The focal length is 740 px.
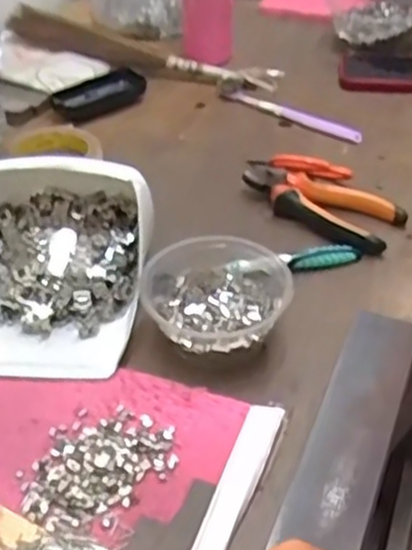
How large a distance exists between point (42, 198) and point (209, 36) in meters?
0.418

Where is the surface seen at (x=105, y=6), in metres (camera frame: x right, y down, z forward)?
(-0.135, -0.361, 0.981)

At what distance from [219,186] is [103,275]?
20.6 centimetres

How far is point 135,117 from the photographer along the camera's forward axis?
824 mm

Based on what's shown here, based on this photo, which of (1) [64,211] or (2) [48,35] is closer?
(1) [64,211]

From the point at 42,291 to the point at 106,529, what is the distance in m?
0.194

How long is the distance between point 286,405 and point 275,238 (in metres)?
0.197

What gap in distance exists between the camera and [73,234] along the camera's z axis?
0.568 meters

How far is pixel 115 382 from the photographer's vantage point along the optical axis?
1.671 feet

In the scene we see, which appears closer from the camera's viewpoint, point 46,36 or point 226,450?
point 226,450

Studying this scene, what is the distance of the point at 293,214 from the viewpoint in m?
0.659

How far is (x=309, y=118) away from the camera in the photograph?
0.802 metres

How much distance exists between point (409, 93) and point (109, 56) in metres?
0.365

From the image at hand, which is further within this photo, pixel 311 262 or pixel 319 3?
pixel 319 3

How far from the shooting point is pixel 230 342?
50.2 cm

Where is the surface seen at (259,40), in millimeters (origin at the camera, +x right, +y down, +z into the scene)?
(73, -324, 1004)

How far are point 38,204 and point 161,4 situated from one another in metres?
0.492

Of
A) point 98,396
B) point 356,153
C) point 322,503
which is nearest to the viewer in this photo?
point 322,503

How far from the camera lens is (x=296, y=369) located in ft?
1.740

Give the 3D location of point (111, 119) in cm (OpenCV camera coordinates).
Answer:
(-10.6, -17.4, 82.1)

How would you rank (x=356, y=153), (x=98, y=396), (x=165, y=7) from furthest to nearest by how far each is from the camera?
1. (x=165, y=7)
2. (x=356, y=153)
3. (x=98, y=396)

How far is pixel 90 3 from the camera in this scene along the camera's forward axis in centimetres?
101.2

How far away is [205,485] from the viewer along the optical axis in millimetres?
447
